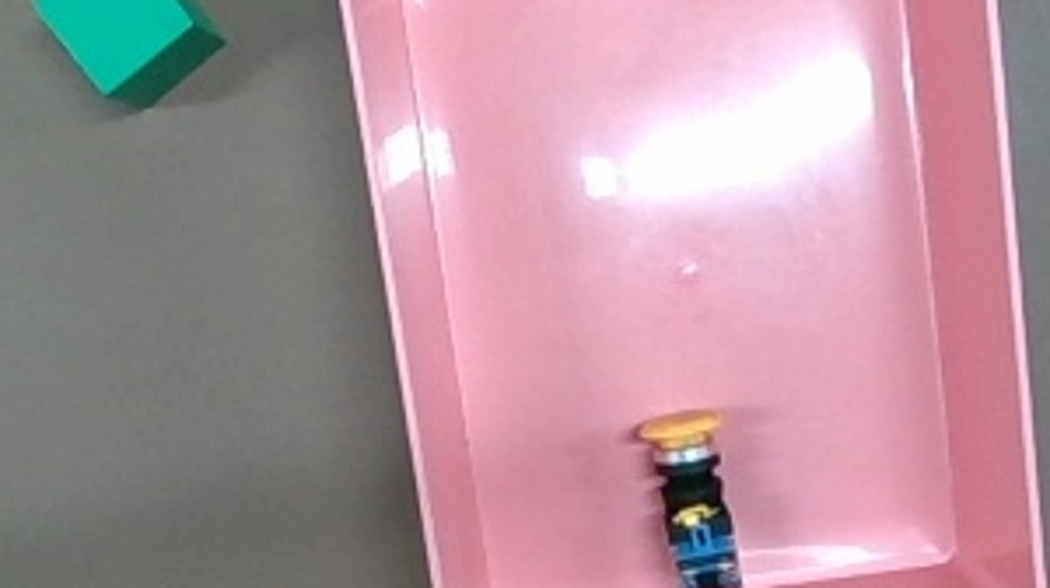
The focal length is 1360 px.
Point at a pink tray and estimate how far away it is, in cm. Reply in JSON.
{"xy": [680, 82], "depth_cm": 59.4}
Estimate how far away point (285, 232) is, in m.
0.61
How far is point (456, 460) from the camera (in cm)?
60.1
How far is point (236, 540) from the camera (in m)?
0.64
